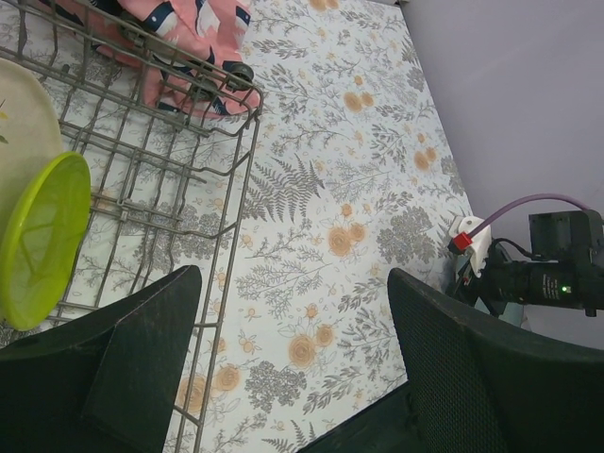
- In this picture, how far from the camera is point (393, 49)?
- ~0.76m
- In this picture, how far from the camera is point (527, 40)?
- ~0.67m
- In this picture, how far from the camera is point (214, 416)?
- ~0.41m
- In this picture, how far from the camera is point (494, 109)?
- ~0.74m
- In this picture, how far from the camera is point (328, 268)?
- ~0.54m
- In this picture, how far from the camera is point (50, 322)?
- ~0.35m
